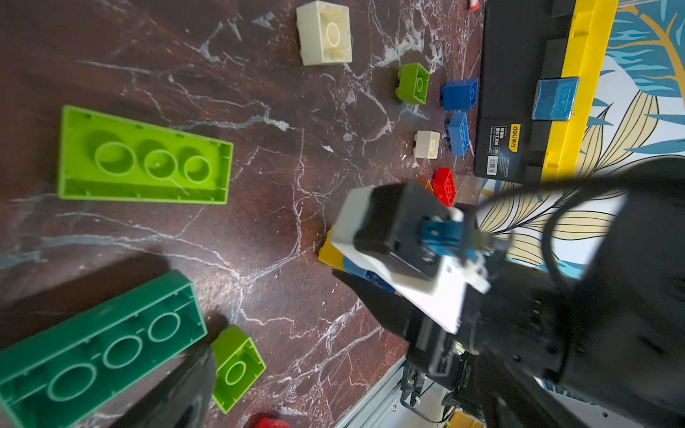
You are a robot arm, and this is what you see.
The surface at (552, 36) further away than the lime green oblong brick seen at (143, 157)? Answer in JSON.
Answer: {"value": true}
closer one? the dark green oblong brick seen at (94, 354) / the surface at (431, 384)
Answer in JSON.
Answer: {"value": "dark green oblong brick seen at (94, 354)"}
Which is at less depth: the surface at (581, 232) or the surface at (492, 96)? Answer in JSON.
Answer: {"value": "surface at (492, 96)"}
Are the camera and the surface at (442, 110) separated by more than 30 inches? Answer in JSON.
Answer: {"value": false}
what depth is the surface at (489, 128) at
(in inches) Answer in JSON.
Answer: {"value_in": 21.7}
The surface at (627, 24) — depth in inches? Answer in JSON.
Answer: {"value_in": 22.5}
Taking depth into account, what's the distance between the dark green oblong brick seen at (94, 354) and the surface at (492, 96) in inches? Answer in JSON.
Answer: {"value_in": 25.1}
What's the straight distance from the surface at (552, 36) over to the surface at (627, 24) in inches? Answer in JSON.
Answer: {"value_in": 13.9}
